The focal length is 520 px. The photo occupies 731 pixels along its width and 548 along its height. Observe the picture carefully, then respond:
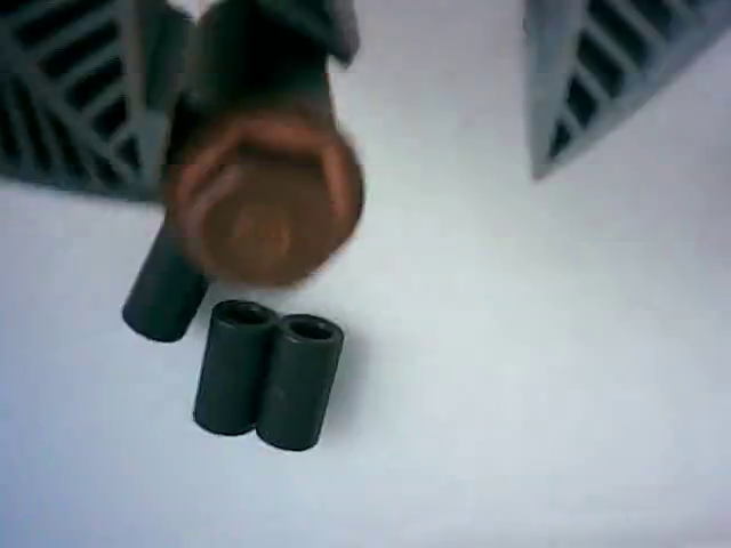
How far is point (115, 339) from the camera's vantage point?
24.6 centimetres

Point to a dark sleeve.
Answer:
(165, 298)

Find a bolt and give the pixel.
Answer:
(265, 194)
